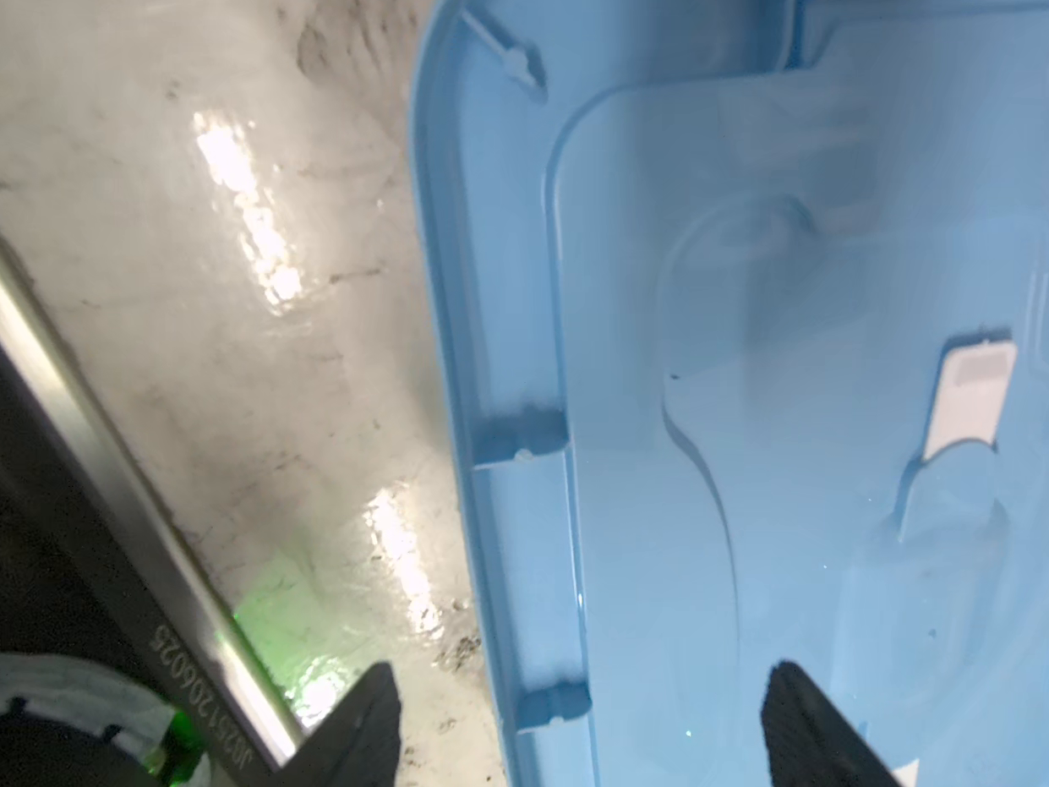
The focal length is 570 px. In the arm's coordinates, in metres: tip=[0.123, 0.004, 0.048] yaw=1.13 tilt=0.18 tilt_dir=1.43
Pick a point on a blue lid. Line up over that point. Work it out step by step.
Blue lid: pixel (889, 155)
Going straight down, the gripper lands at: (541, 527)
Error right in the image ≈ 0.072 m
Error up in the image ≈ 0.076 m
Image right, in the arm's axes = (cos(yaw), sin(yaw)) = (cos(1.13), sin(1.13)) = (0.427, 0.904)
Image up, in the arm's axes = (-sin(yaw), cos(yaw)) = (-0.904, 0.427)
Move = error right × image right + error up × image up = 0.072 × (0.427, 0.904) + 0.076 × (-0.904, 0.427) = (-0.038, 0.098) m
New position = tip + move = (0.123, 0.004) + (-0.038, 0.098) = (0.085, 0.102) m
Distance to move = √((-0.038)² + 0.098²) = 0.105 m
Lined up to begin with (within 0.02 m)? 0.105 ≥ 0.02, so no
